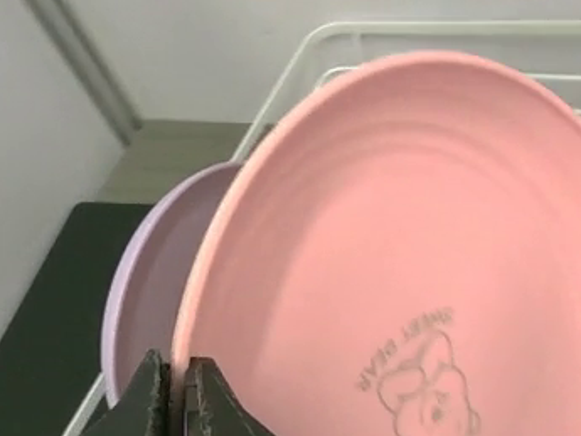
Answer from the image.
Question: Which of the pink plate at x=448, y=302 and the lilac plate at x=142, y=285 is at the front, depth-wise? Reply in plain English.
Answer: Between the pink plate at x=448, y=302 and the lilac plate at x=142, y=285, the one that comes first in depth is the pink plate.

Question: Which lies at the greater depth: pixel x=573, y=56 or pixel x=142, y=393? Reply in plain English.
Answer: From the camera's viewpoint, the farther of pixel x=573, y=56 and pixel x=142, y=393 is pixel x=573, y=56.

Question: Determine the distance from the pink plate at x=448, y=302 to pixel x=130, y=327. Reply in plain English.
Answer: Between the pink plate at x=448, y=302 and pixel x=130, y=327, the distance is 19.1 cm.

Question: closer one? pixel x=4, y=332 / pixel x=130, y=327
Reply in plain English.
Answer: Between pixel x=4, y=332 and pixel x=130, y=327, the one more in the foreground is pixel x=130, y=327.

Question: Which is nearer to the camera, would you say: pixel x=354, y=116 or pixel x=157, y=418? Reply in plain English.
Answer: Of the two, pixel x=354, y=116 and pixel x=157, y=418, the one nearest the camera is pixel x=157, y=418.

